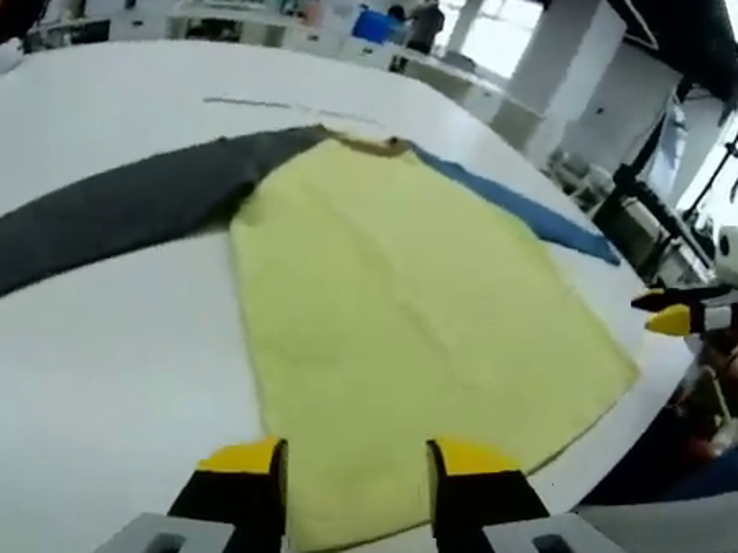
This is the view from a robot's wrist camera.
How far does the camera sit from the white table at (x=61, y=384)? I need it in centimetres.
12.0cm

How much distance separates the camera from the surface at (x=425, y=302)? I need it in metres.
0.258m

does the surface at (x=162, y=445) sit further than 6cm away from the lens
yes

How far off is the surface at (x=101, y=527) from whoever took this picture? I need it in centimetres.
8.4cm

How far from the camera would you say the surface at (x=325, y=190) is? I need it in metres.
0.325m

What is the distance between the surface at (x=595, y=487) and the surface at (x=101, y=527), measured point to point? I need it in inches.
12.0in

